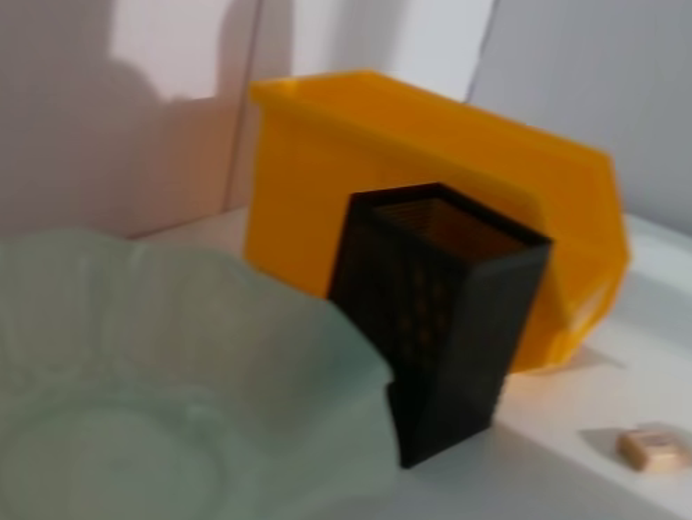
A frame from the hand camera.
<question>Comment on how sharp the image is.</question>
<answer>The image is blurry, with soft edges throughout.</answer>
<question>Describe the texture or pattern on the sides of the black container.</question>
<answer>The black container has a perforated, mesh-like pattern on its side.</answer>
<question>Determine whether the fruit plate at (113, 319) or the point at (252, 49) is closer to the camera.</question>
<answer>fruit plate at (113, 319)</answer>
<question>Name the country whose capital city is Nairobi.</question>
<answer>Kenya</answer>
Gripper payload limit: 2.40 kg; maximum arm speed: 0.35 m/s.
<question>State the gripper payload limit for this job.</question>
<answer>The gripper payload limit is 2.40 kg.</answer>
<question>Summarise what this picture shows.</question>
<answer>A pale green wavy-edged bowl, a black open-topped holder, an orange-yellow plastic bin and a small tan block sit on a white surface.</answer>
